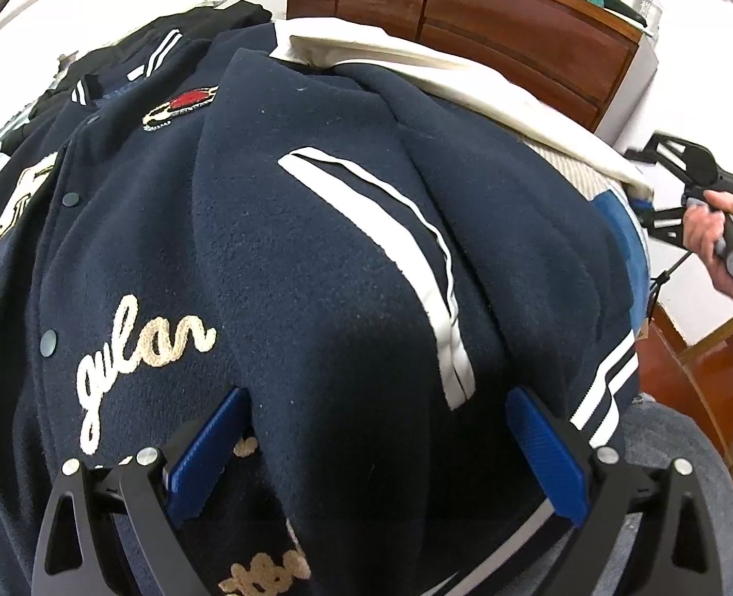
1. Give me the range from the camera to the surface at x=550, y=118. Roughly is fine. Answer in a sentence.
From the viewpoint of this photo, the surface at x=550, y=118 is 22 cm away.
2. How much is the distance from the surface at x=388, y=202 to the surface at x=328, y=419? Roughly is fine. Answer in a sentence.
In the real scene, the surface at x=388, y=202 and the surface at x=328, y=419 are separated by 7 cm, point to point.
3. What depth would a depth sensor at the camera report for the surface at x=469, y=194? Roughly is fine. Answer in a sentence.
The distance between the lens and the surface at x=469, y=194 is 13 cm.
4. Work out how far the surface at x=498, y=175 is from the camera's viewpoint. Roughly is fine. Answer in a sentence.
Judging by eye, the surface at x=498, y=175 is 13 cm from the camera.
